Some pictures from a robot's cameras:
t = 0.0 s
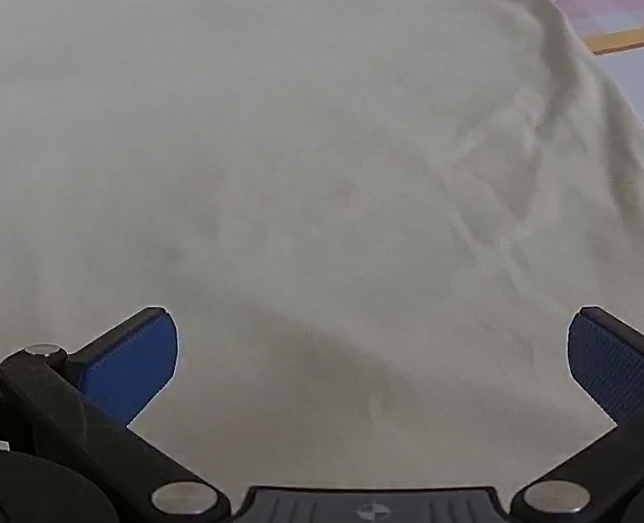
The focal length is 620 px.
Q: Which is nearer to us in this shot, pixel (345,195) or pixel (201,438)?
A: Pixel (201,438)
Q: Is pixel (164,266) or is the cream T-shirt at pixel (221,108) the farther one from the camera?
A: The cream T-shirt at pixel (221,108)
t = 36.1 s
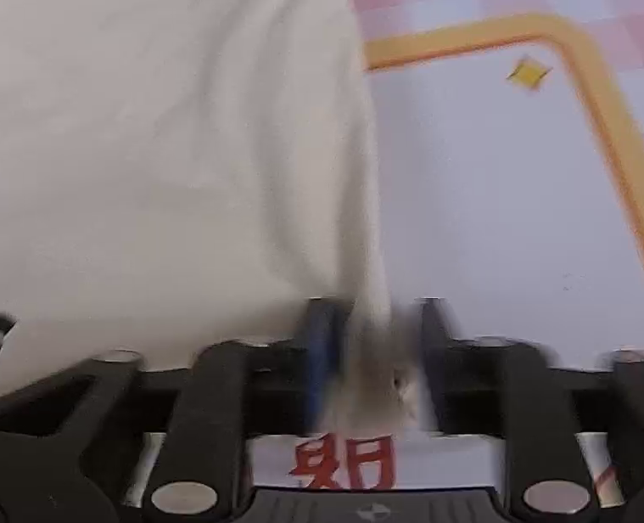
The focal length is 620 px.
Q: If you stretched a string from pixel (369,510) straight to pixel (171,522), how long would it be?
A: 0.019 meters
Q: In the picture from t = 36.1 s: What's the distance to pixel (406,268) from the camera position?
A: 0.183 meters
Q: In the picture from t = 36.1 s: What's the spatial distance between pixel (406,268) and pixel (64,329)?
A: 0.099 meters
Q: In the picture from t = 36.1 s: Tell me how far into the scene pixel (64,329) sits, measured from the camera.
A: 0.164 meters
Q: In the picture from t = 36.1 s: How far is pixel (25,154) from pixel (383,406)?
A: 0.144 meters
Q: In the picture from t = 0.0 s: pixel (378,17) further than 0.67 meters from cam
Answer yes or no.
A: No
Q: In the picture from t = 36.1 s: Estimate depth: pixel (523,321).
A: 0.171 meters
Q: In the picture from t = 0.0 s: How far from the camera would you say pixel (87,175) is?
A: 0.260 meters
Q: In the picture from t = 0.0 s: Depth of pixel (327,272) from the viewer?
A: 0.229 meters
